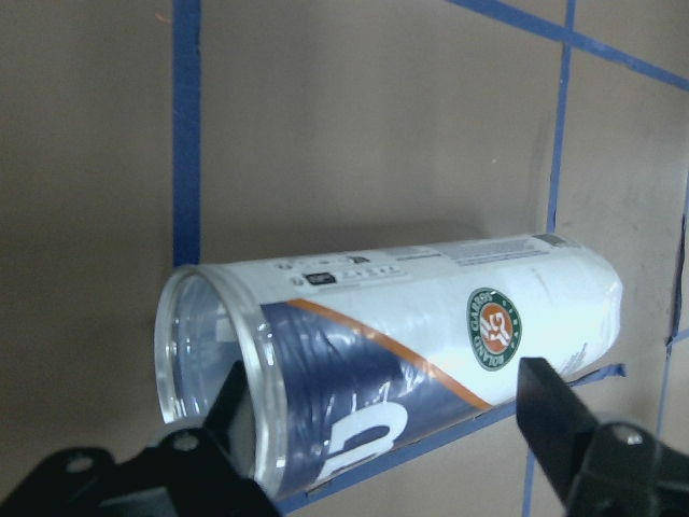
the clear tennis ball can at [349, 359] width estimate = 6.8 cm
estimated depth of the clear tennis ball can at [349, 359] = 14.3 cm
